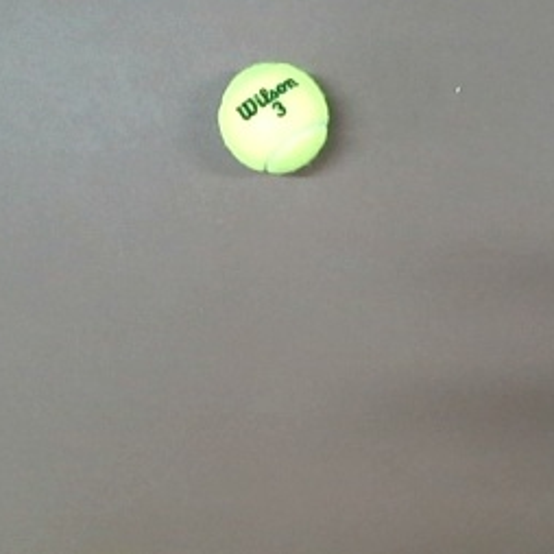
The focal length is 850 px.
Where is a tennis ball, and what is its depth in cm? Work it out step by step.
Position in the image: (271, 116)
Opposite edges: (219, 118), (328, 118)
Size in pixels = 328 − 219 = 109 px
Physical size ≈ 6.7 cm
Distance = focal length × physical size / size in pixels = 850 × 6.7 / 109 = 52.2 cm
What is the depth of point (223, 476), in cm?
61.8
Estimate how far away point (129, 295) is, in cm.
58.9
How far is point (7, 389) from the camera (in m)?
0.60
